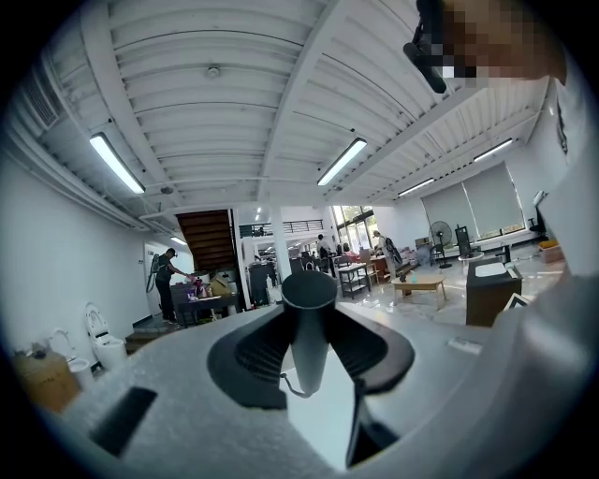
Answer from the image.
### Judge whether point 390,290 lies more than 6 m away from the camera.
Nope

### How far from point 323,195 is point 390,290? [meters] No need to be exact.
3.1

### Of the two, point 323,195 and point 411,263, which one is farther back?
point 411,263

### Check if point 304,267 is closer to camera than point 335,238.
Yep

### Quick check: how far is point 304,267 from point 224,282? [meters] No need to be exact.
2.0

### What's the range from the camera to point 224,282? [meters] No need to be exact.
2.5

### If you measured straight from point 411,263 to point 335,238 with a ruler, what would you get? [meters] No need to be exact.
3.2

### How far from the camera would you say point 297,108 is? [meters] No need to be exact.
1.3

